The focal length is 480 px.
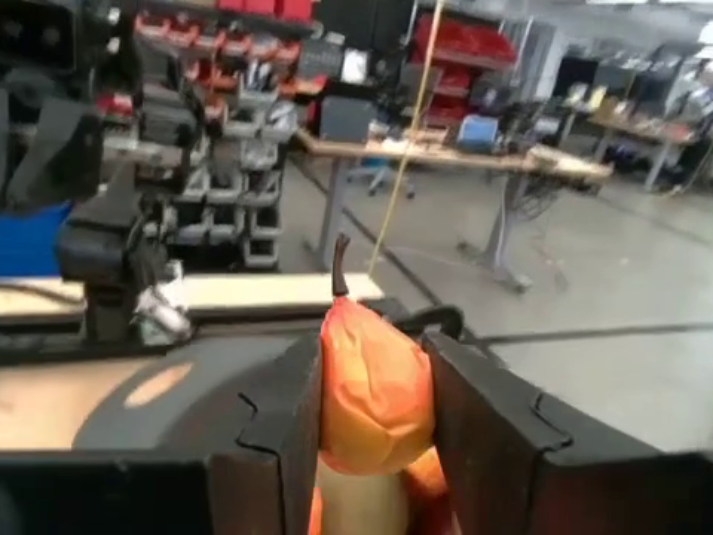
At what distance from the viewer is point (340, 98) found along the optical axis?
2033mm

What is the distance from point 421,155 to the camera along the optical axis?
7.380 ft

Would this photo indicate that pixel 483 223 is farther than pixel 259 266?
Yes

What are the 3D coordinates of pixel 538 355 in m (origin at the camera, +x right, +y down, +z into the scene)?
(0.866, 0.424, 2.353)

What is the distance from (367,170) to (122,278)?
13.288 ft

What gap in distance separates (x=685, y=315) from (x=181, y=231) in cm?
303.9

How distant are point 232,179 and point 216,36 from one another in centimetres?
57.2

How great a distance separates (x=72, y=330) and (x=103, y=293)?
0.075 meters

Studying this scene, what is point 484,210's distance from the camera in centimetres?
440.7

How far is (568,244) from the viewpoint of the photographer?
397.0 centimetres

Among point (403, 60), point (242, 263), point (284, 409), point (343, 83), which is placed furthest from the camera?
point (403, 60)

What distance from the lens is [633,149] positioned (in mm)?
5825

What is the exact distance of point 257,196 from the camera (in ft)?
6.979

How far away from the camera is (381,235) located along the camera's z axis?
314.8 centimetres

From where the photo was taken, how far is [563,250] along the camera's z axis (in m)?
3.835

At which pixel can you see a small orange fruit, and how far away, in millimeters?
[369,390], 96 millimeters

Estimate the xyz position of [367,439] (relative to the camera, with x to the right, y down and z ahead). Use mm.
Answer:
(2, 34, 94)

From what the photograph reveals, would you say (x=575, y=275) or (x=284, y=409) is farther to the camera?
(x=575, y=275)
